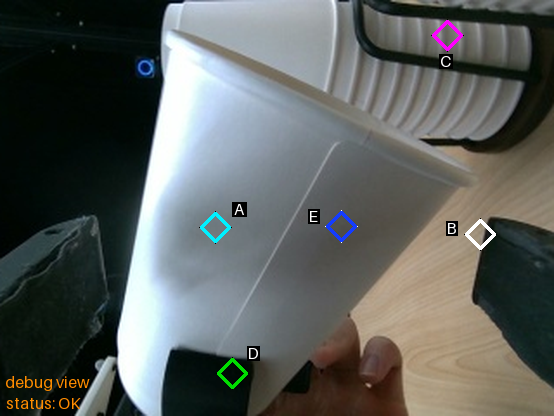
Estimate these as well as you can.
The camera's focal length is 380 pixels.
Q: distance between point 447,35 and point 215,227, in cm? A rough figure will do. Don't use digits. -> Twenty-three centimetres
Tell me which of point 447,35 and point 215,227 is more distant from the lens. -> Point 447,35
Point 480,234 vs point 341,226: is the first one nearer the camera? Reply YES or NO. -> NO
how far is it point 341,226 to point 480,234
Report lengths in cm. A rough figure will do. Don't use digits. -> Twenty-seven centimetres
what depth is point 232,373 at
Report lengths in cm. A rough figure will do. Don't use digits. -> Eight centimetres
